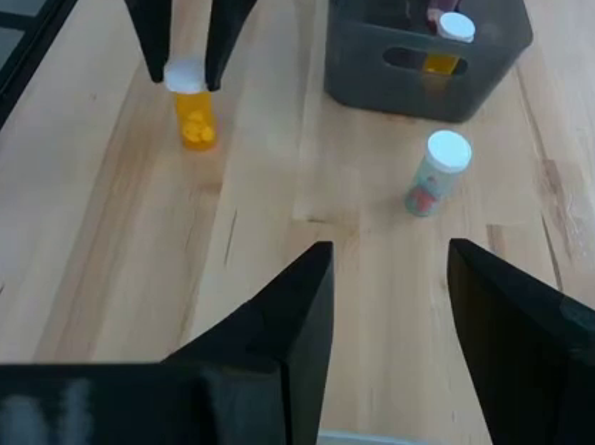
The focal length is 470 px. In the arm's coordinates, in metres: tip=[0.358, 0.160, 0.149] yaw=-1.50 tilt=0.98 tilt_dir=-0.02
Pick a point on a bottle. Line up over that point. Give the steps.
Bottle: at (183, 74)
Where the gripper would land: (336, 397)
Offset right in the picture: about -0.097 m
Offset up in the picture: about 0.150 m
Picture right, in the arm's axes = (cos(yaw), sin(yaw)) = (cos(-1.50), sin(-1.50)) = (0.071, -0.997)
Picture up, in the arm's axes = (-sin(yaw), cos(yaw)) = (0.997, 0.071)
Move = offset right * picture right + offset up * picture up = -0.097 * (0.071, -0.997) + 0.150 * (0.997, 0.071) = (0.143, 0.107) m
Target = tip + move = (0.358, 0.160) + (0.143, 0.107) = (0.501, 0.267) m
Distance to move = sqrt(0.143^2 + 0.107^2) = 0.179 m
Lined up already (within 0.02 m)? 0.179 >= 0.02, so no
